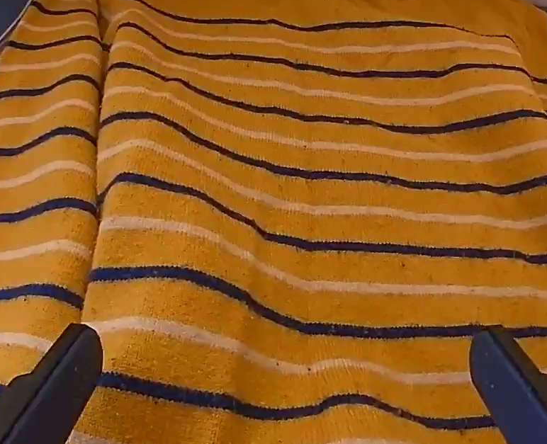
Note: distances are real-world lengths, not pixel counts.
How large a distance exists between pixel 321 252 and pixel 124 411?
11.0 centimetres

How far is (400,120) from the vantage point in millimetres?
249

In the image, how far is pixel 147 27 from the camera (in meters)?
0.25

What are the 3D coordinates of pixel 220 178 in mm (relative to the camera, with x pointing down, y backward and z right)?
(-20, -199, -24)

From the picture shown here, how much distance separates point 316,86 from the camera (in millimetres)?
255

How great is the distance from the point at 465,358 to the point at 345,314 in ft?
0.19

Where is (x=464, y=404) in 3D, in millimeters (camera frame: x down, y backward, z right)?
(77, -159, 79)

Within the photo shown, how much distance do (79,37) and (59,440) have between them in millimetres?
242

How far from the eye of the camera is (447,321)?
0.18 meters

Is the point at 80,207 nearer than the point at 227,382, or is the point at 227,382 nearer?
the point at 227,382

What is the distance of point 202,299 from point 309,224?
7.0 centimetres

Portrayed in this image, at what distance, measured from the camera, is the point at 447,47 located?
258 mm

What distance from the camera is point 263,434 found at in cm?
13.7

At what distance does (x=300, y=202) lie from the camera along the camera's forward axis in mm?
210

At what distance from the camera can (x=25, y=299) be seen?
0.15 meters

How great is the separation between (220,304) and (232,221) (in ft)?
0.13

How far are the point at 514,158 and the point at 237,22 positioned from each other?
0.20m

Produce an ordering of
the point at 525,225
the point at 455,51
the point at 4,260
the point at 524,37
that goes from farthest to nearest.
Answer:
the point at 524,37 → the point at 455,51 → the point at 525,225 → the point at 4,260

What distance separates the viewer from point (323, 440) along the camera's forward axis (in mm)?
132

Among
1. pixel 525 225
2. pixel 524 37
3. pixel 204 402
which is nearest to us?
pixel 204 402

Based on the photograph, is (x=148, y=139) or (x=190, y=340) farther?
(x=148, y=139)

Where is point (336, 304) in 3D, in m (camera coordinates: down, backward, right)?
(0.035, -0.183, 0.027)

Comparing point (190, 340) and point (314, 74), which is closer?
point (190, 340)
